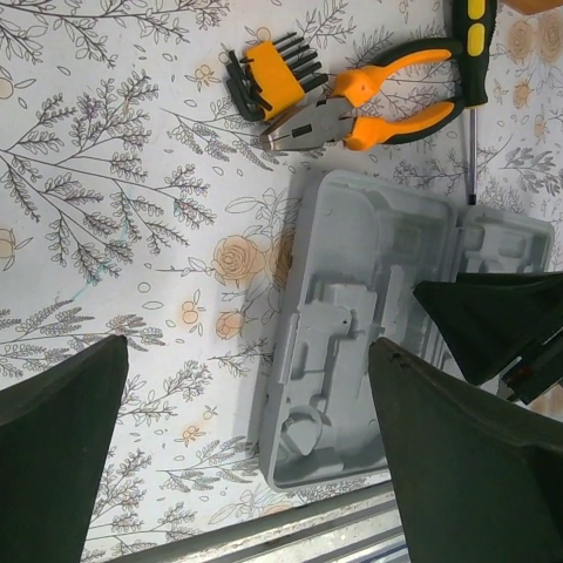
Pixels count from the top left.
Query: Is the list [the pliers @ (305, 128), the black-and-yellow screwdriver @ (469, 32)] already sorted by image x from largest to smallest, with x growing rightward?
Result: no
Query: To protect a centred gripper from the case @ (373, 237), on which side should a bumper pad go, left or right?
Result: right
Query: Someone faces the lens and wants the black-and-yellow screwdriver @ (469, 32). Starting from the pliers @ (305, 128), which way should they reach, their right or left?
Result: left
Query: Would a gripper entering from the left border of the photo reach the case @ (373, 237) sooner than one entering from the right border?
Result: no
